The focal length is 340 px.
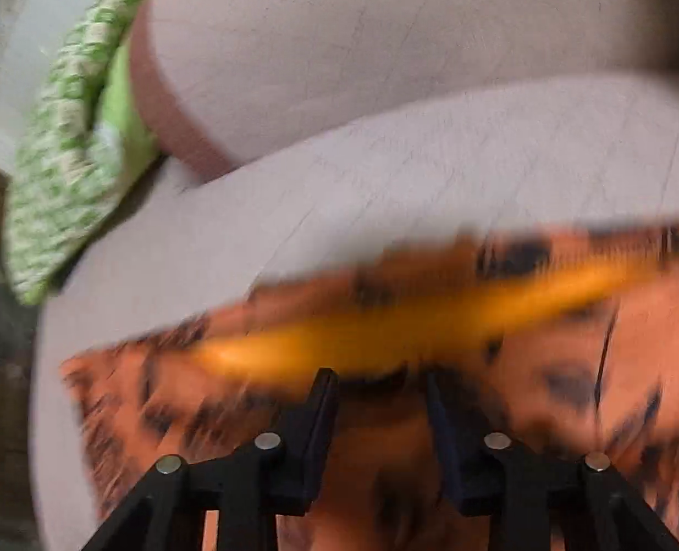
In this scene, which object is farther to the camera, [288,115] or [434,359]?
[288,115]

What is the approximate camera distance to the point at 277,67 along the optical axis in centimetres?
20.1

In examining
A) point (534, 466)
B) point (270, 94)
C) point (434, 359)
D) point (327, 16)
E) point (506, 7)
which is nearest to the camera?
point (534, 466)

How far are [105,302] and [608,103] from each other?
0.501 m

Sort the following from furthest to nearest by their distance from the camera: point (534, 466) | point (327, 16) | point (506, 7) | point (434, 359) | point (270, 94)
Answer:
point (270, 94) → point (327, 16) → point (506, 7) → point (434, 359) → point (534, 466)

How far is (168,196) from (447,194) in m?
0.316

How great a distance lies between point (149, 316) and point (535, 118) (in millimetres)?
337

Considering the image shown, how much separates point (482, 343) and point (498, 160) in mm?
117

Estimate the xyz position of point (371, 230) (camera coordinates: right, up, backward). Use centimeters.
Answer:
(1.8, 2.5, -18.8)

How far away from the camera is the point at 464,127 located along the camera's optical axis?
0.192 metres

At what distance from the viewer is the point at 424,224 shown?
17.2 centimetres

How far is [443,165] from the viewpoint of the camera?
0.607ft

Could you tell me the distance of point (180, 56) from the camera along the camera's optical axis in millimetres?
204

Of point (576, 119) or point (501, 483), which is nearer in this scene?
point (501, 483)

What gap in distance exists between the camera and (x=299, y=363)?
12.2 centimetres

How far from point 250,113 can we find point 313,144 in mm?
56

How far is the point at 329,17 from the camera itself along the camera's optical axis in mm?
166

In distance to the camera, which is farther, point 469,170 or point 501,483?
point 469,170

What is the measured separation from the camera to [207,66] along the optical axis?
207 millimetres

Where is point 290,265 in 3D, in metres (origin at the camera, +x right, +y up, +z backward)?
(-0.031, 0.006, -0.208)

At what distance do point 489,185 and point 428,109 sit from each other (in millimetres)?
87

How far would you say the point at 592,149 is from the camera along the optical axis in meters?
0.139

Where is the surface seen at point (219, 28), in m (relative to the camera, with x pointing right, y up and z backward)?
(-0.092, 0.175, -0.184)
